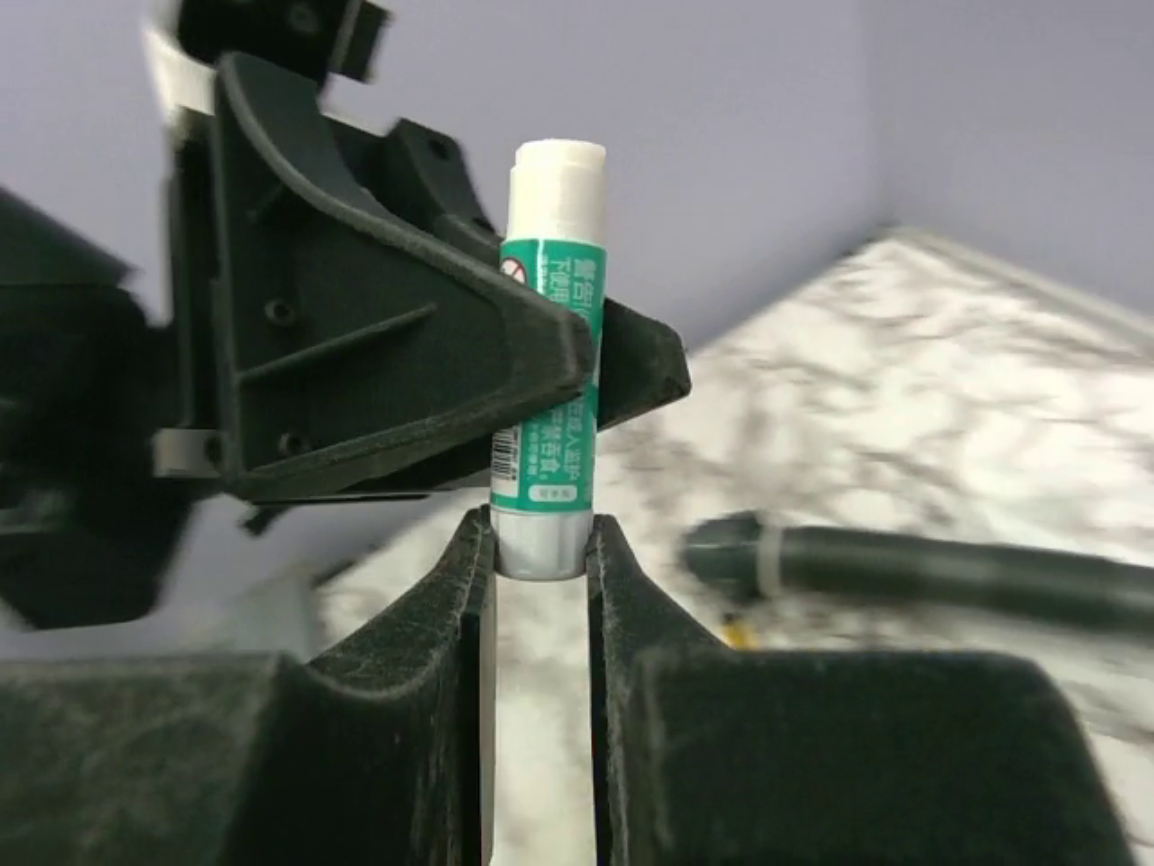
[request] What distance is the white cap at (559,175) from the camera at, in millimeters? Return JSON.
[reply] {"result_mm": 119}
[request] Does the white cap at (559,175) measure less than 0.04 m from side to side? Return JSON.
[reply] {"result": true}
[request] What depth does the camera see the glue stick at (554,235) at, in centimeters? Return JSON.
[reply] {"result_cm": 12}
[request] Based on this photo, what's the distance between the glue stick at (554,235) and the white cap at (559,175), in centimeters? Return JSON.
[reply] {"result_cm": 1}
